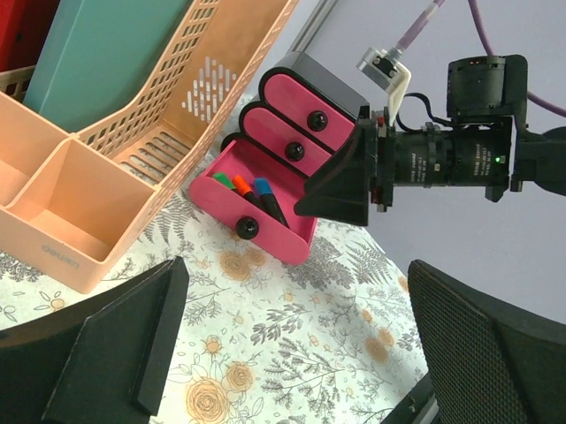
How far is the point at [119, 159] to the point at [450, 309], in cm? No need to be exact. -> It comes to 46 cm.
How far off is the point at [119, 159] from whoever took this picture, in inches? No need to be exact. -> The camera is 19 in from the point at [119, 159].
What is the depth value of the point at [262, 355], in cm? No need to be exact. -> 39 cm or so.
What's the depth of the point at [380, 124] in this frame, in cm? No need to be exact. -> Somewhere near 35 cm.
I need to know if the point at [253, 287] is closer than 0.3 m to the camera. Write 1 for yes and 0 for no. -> 0
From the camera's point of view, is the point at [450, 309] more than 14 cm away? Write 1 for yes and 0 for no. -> 0
